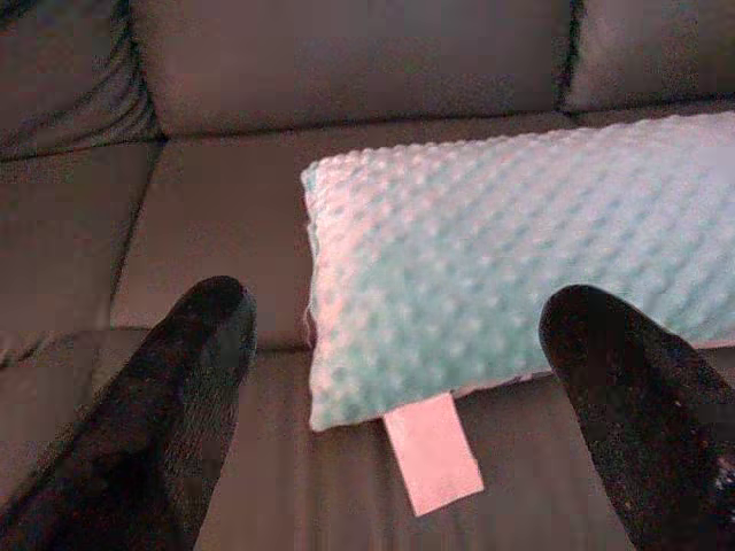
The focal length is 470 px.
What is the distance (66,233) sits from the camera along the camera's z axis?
1.555 ft

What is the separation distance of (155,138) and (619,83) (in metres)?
0.60

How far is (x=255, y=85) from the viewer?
21.59 inches

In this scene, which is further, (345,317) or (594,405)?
(345,317)

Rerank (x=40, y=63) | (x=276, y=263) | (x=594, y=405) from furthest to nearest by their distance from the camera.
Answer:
(x=40, y=63), (x=276, y=263), (x=594, y=405)

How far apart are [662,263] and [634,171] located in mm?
79

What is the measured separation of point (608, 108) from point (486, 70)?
181mm

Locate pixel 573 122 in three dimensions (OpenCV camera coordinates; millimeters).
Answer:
(267, -203, 608)

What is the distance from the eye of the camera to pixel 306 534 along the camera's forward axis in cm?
29.0

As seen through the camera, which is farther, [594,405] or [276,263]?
[276,263]

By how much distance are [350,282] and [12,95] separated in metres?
0.49

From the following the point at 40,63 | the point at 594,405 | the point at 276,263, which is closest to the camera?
the point at 594,405

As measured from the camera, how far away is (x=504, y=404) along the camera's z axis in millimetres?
324

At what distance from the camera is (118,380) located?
65mm

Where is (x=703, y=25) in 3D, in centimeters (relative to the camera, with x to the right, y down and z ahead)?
(39.7, -30.0, 55.1)

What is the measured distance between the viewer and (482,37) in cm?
54.5

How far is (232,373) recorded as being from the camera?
8.4 cm

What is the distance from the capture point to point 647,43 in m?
0.56

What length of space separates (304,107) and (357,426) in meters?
0.40

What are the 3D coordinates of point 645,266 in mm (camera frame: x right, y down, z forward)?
(184, -6, 308)

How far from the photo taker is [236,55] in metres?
0.54

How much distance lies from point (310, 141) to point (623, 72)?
0.41 meters

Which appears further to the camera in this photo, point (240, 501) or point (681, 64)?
point (681, 64)
